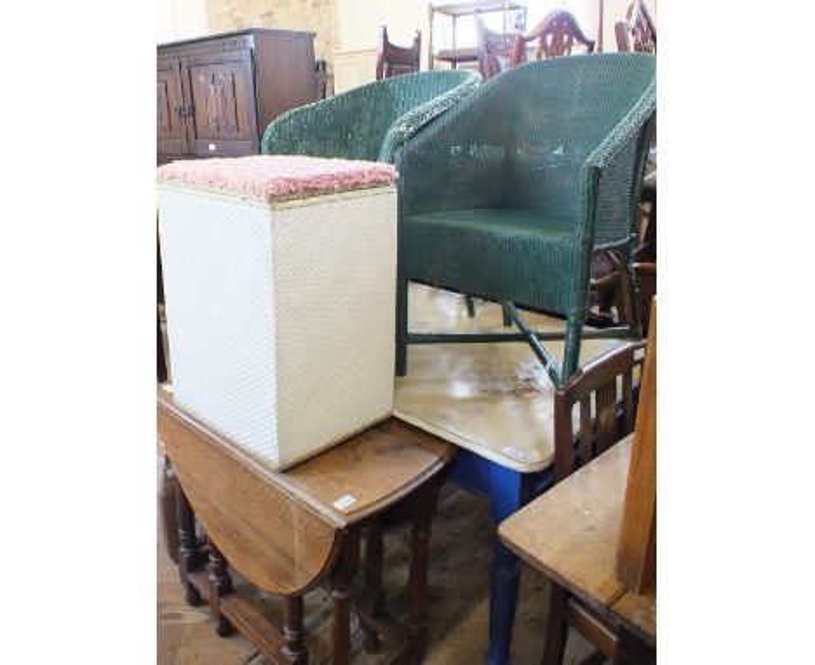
Between the turned table leg @ column 420, row 566 and the white wicker linen bin @ column 281, row 298, the greater distance from the camera belongs to the turned table leg.
The span of the white wicker linen bin @ column 281, row 298 from edge to edge is 0.41 metres.
The physical length of the pink upholstered lid @ column 277, row 174 comes to roughly 0.41 metres.
The pink upholstered lid @ column 277, row 174 has a depth from the camera of 1.74 metres.
